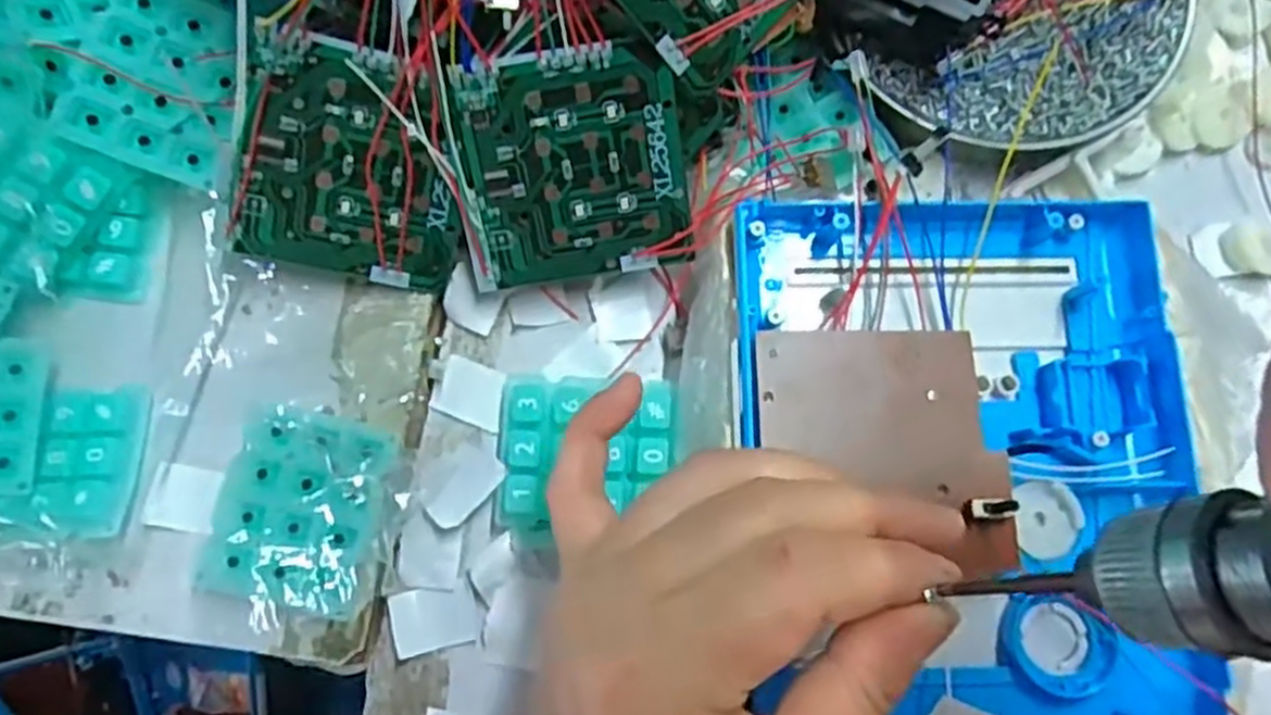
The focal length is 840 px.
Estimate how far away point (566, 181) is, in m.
0.265
